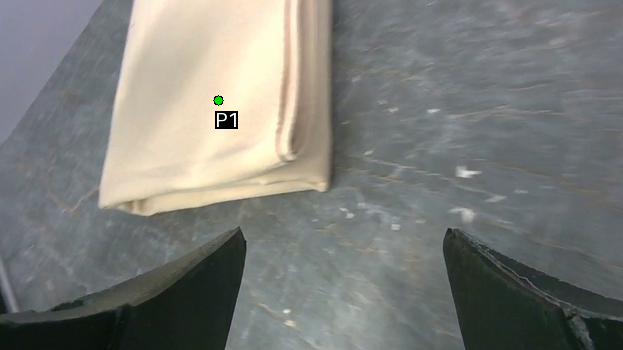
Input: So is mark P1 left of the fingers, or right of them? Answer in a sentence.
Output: To line up with mark P1, the gripper must shift left.
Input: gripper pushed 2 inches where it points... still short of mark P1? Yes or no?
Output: yes
